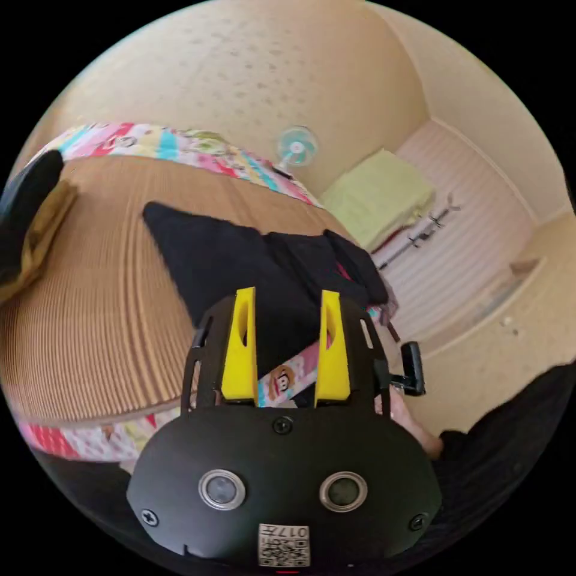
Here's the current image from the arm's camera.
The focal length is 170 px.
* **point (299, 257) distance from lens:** 0.5 m
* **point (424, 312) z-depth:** 2.2 m
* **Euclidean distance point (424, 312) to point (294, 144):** 2.8 m
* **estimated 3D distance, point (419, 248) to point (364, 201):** 1.1 m
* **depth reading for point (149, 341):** 0.2 m
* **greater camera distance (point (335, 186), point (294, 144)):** Point (335, 186)
